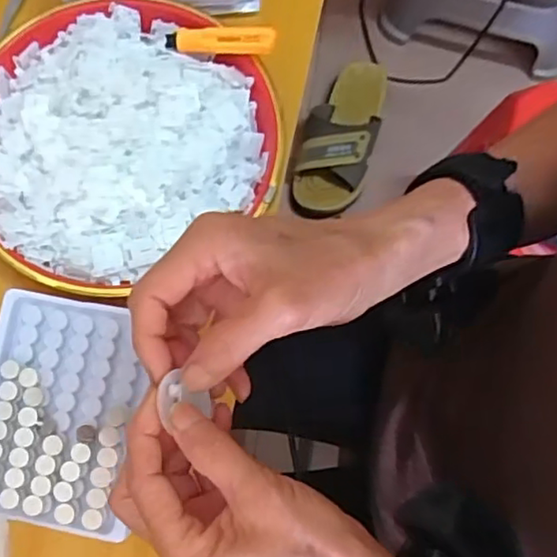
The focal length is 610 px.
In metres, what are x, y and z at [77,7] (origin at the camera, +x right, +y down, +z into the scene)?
(-0.146, -0.187, 0.460)

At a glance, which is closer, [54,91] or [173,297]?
[173,297]

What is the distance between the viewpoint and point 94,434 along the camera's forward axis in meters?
0.314

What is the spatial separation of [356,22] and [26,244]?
893mm

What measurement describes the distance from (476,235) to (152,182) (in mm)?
207

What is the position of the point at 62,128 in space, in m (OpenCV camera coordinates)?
(-0.148, -0.099, 0.420)

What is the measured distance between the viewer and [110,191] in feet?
1.334

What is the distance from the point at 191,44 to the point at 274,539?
0.357 m

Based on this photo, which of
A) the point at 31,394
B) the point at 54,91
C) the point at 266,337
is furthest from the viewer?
the point at 54,91

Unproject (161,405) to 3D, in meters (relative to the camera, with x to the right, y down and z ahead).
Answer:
(-0.052, 0.056, 0.256)

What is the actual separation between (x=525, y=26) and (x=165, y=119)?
2.640 ft

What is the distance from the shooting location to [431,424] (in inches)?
15.09

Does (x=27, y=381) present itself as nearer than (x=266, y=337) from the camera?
No

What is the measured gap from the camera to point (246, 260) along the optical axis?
267mm

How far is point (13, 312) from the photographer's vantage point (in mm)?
339

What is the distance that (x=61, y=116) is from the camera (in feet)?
1.400

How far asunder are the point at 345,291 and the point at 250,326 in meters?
0.043

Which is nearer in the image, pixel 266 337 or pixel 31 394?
pixel 266 337

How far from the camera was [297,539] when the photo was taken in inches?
8.95

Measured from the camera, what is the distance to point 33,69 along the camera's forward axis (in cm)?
44.7

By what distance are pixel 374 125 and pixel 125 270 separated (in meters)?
0.690

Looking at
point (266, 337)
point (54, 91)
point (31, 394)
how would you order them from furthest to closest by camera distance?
point (54, 91)
point (31, 394)
point (266, 337)

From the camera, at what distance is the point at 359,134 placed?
38.88 inches
